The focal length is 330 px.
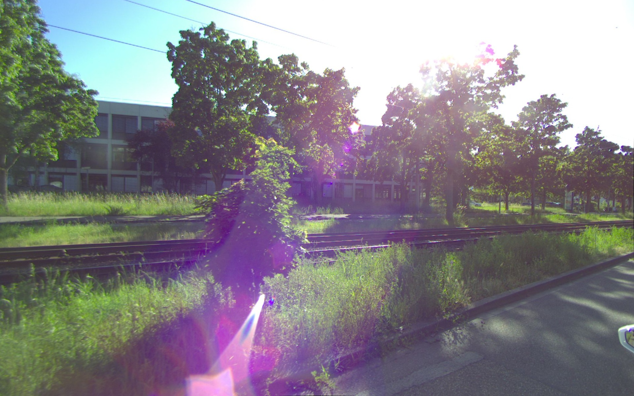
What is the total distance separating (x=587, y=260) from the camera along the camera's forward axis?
7.79 m

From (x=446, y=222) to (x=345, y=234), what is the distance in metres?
8.53

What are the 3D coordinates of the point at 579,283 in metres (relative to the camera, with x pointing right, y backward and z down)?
(4.96, -6.19, 1.52)

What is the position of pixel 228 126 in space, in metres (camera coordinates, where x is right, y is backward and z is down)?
(-3.94, -14.08, -3.08)

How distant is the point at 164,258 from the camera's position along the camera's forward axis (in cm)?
818

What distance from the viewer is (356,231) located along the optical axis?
15525 mm

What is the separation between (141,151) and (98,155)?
629 inches

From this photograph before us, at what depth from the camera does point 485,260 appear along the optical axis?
6049 millimetres

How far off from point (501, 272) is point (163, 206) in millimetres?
22681

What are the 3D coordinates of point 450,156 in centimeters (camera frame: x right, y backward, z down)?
(900, -2222, -286)

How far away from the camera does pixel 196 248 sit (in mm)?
9525

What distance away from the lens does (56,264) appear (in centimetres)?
724

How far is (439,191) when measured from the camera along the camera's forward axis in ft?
181

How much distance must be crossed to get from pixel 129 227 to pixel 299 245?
424 inches

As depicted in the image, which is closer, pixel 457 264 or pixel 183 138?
pixel 457 264

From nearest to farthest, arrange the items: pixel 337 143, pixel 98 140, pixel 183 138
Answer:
1. pixel 183 138
2. pixel 337 143
3. pixel 98 140

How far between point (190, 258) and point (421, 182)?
142ft

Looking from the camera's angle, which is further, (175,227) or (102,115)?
(102,115)

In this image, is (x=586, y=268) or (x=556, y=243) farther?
(x=556, y=243)

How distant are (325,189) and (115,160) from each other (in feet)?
101

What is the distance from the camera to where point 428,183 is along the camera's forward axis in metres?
48.2

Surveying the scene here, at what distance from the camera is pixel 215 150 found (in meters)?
26.7

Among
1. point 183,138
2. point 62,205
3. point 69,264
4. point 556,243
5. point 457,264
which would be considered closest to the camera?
point 457,264
